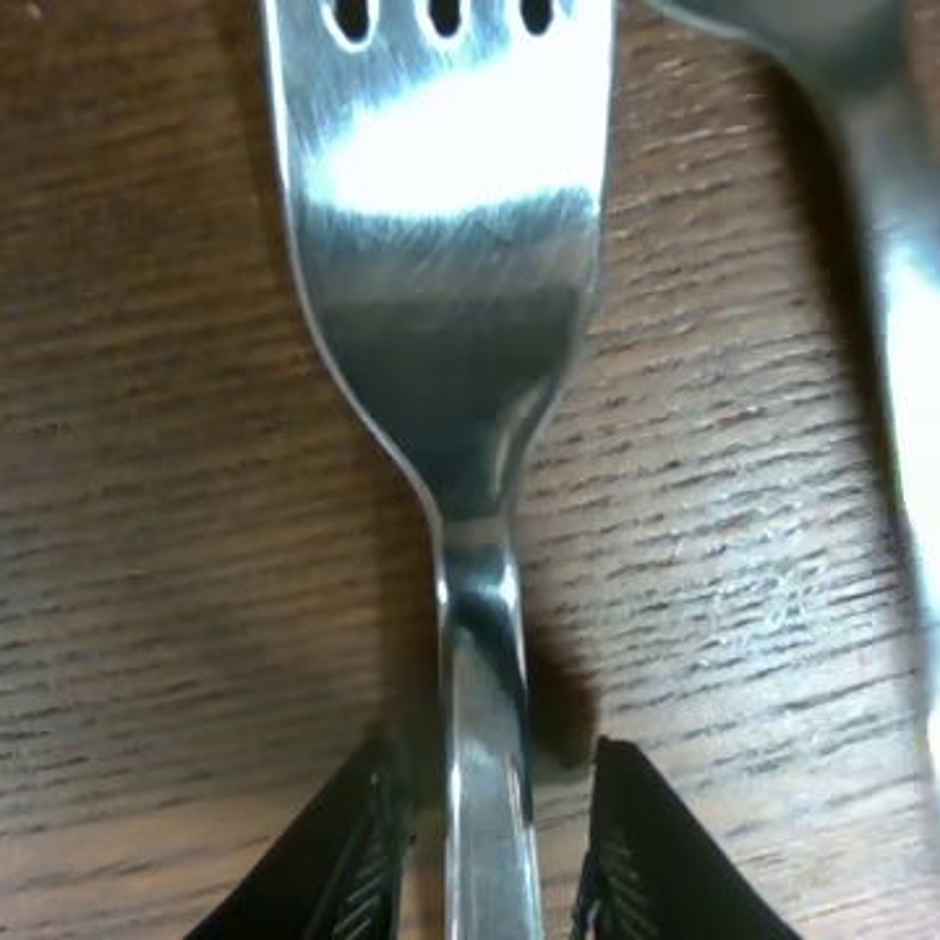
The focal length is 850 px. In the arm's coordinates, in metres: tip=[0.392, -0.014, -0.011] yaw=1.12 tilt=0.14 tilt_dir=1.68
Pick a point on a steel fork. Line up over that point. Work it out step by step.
Steel fork: at (442, 262)
Spot straight below the gripper: (486, 777)
Gap right in the image ≈ -0.005 m
Gap up in the image ≈ 0.058 m
Image right, in the arm's axes = (cos(yaw), sin(yaw)) = (cos(1.12), sin(1.12)) = (0.436, 0.900)
Image up, in the arm's axes = (-sin(yaw), cos(yaw)) = (-0.900, 0.436)
Move = gap right · image right + gap up · image up = -0.005 · (0.436, 0.900) + 0.058 · (-0.900, 0.436) = (-0.054, 0.021) m
Target = tip + move = (0.392, -0.014) + (-0.054, 0.021) = (0.338, 0.007) m
Length of the move = √((-0.054)² + 0.021²) = 0.058 m
Lined up already (within 0.02 m)? 0.058 ≥ 0.02, so no
